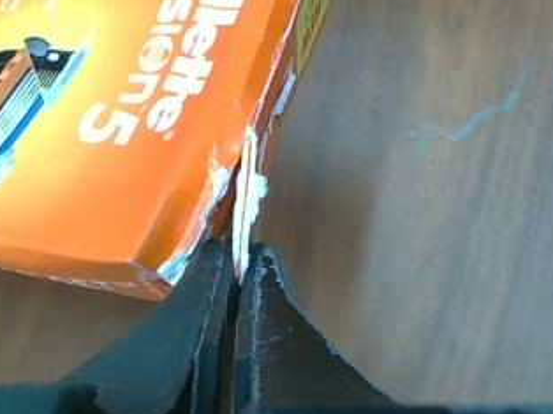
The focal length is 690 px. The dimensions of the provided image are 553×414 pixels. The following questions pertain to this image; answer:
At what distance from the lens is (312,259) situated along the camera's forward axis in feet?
0.85

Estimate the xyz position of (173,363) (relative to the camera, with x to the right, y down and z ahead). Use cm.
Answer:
(-1.3, 1.9, 8.6)

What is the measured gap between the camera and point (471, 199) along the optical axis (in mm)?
255

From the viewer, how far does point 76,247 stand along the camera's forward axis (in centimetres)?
14.2

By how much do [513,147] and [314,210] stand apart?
0.259 ft

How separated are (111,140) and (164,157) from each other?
0.02 metres

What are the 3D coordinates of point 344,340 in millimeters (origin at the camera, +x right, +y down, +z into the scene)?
(24, 47, 250)

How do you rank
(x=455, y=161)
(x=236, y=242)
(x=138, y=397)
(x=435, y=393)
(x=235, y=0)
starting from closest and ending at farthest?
(x=138, y=397) < (x=236, y=242) < (x=235, y=0) < (x=435, y=393) < (x=455, y=161)

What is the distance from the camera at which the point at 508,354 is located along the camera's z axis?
23.9 cm

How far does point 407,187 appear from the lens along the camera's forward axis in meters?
0.26

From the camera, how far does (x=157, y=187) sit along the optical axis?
142mm

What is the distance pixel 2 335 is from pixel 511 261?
0.645 feet

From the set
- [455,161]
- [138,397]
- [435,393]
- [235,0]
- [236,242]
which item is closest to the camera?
[138,397]

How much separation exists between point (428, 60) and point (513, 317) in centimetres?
10.5

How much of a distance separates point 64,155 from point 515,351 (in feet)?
0.54

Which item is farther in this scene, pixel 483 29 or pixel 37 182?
pixel 483 29

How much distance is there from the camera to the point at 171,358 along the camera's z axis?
3.42 inches

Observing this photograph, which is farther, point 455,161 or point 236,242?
point 455,161

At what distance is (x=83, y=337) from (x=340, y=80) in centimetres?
14.3

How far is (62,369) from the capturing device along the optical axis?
0.27 meters

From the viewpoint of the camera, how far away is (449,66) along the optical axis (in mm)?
271

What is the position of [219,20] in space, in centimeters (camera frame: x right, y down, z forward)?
(-1.3, -4.4, 15.8)

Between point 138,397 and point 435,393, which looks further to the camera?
point 435,393
